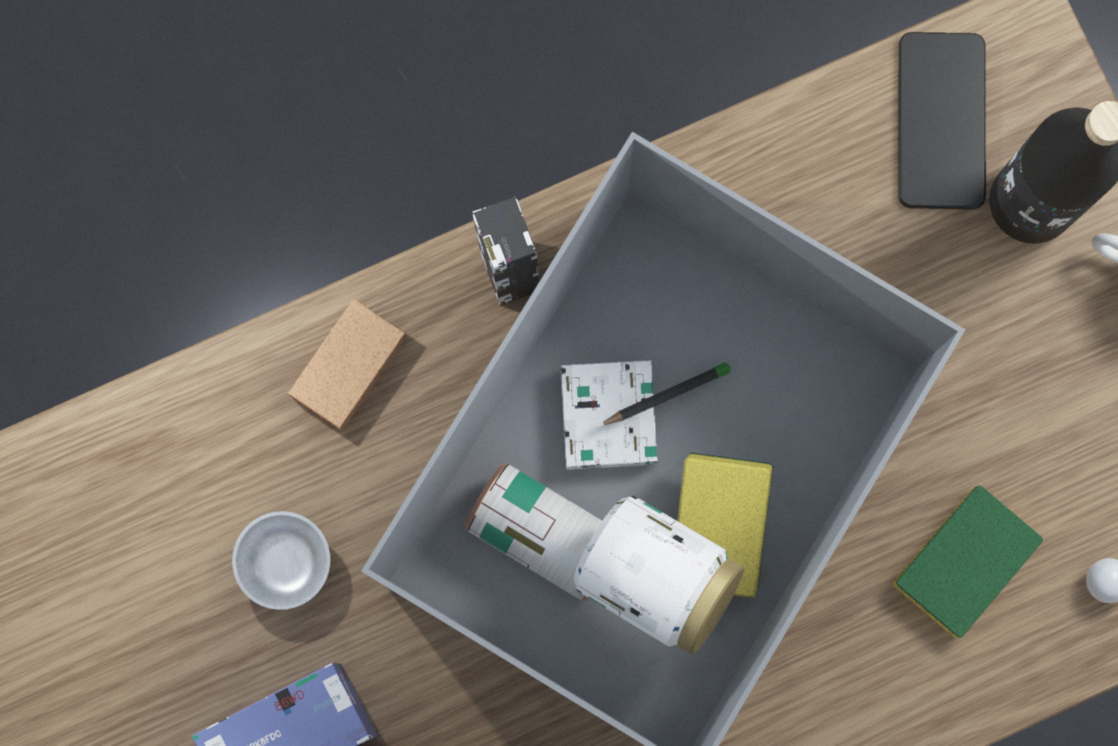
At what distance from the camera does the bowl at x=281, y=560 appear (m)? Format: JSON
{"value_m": 2.05}
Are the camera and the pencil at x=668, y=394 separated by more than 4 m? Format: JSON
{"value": false}
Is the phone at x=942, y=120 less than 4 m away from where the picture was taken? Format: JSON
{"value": true}
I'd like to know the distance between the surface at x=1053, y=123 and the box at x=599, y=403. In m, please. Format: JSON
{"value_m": 0.44}
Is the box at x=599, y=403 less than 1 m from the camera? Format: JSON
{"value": false}
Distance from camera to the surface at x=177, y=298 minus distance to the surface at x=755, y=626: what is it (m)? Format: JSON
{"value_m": 0.82}
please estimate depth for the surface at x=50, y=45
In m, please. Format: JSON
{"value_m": 2.90}
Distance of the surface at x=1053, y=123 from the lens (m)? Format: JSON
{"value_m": 1.89}
